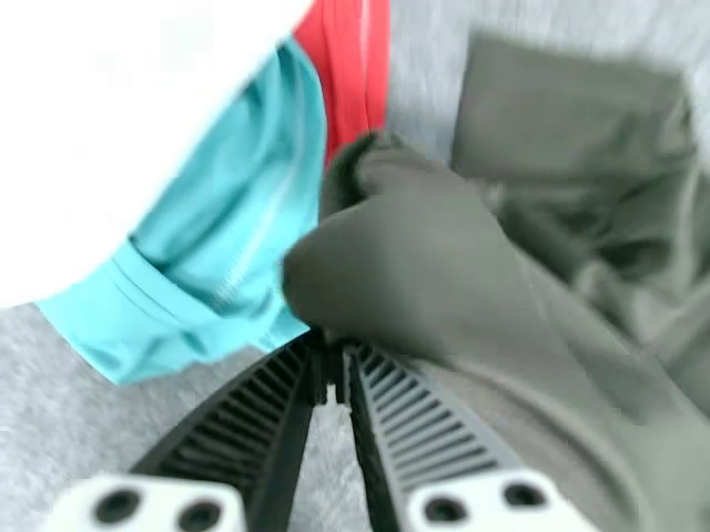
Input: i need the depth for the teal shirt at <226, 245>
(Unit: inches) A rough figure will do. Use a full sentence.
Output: In camera coordinates, the teal shirt at <226, 245> has a depth of 8 inches.
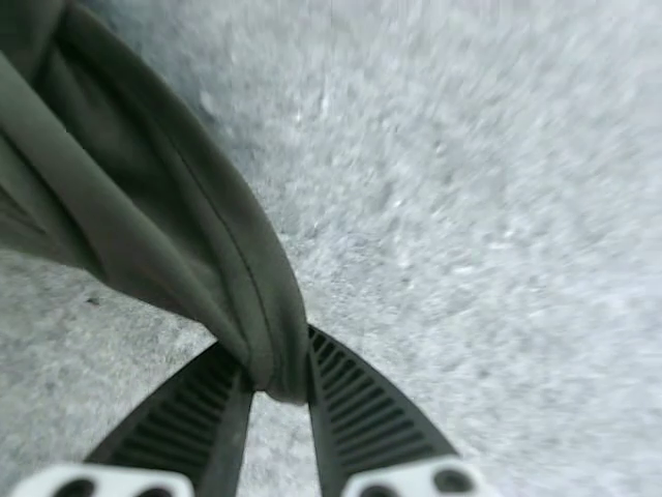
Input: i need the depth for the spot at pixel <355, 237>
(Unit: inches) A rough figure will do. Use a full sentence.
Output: In camera coordinates, the spot at pixel <355, 237> has a depth of 8 inches.
